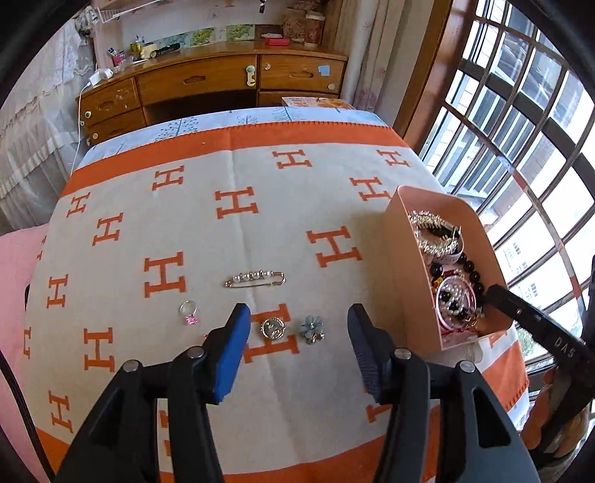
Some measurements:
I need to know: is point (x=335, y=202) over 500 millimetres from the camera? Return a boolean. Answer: False
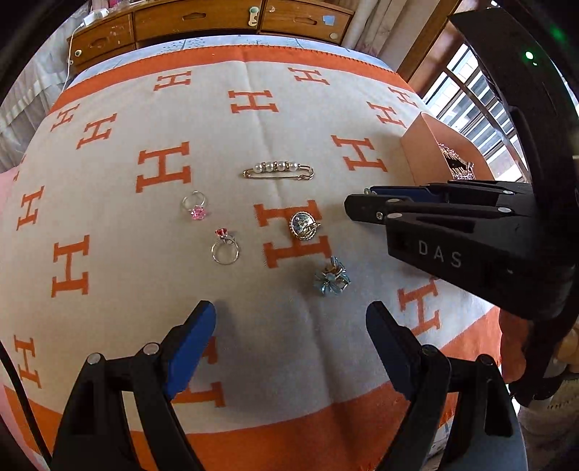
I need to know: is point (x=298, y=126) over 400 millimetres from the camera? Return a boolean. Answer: False
